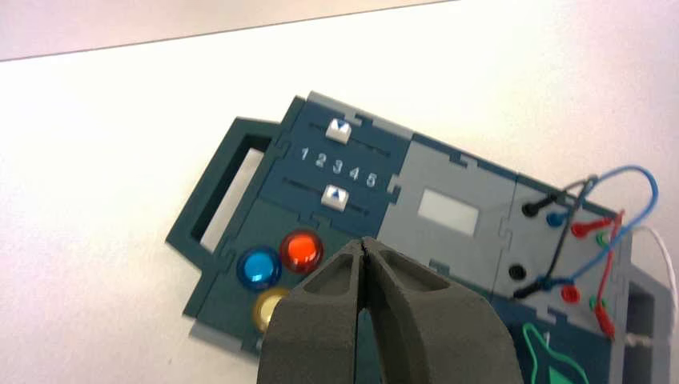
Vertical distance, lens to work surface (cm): 35
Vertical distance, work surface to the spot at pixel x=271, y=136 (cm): 9
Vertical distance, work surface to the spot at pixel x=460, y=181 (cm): 9
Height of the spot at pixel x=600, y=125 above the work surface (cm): 0
